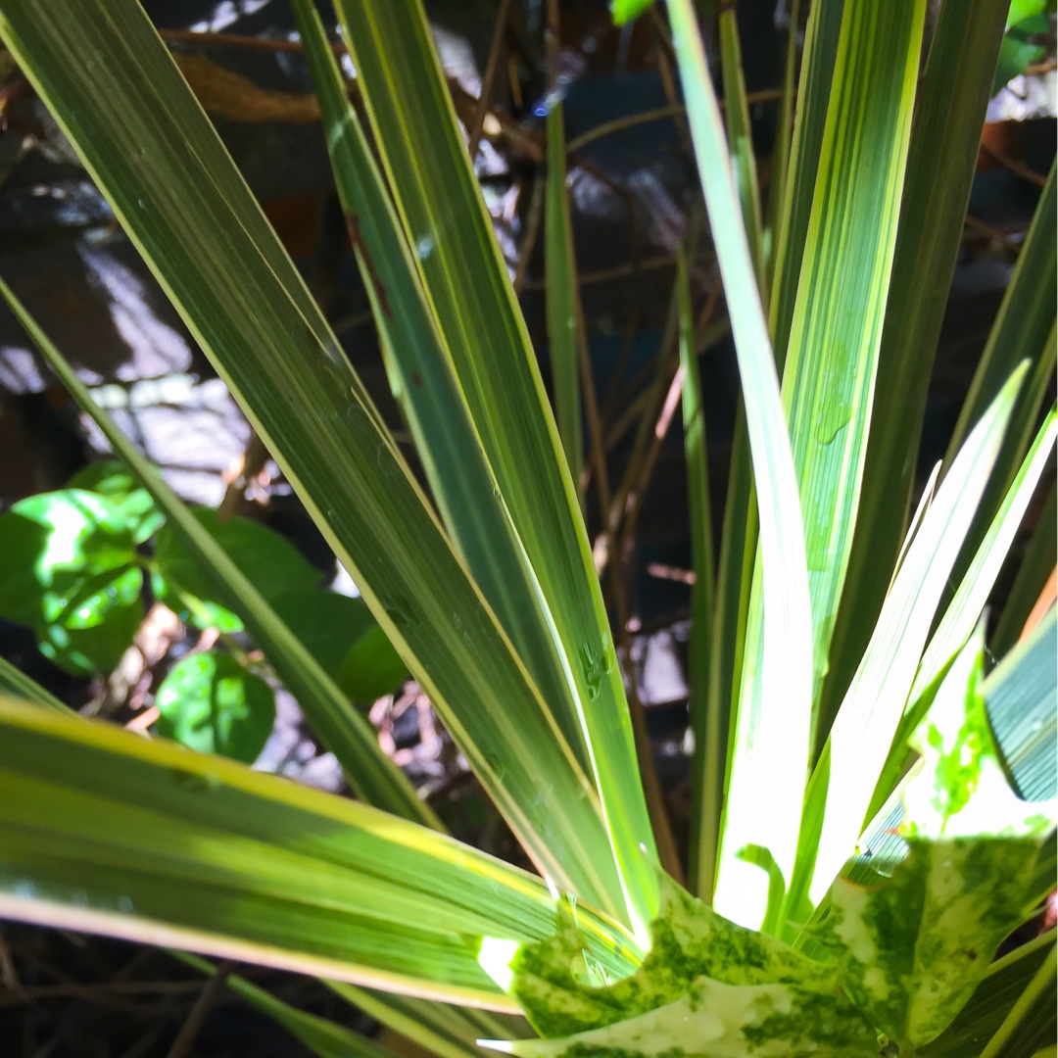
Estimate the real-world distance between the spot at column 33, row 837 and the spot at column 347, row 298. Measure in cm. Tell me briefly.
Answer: Somewhere around 41.8cm.
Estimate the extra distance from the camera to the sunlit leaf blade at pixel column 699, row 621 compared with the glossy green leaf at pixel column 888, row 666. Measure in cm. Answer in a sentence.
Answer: That's about 17.5cm.
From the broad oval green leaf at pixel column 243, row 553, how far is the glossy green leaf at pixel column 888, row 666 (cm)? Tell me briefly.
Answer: Straight line: 28.1cm.
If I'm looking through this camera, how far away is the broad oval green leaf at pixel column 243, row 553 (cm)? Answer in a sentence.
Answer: The camera is 44.3cm from the broad oval green leaf at pixel column 243, row 553.
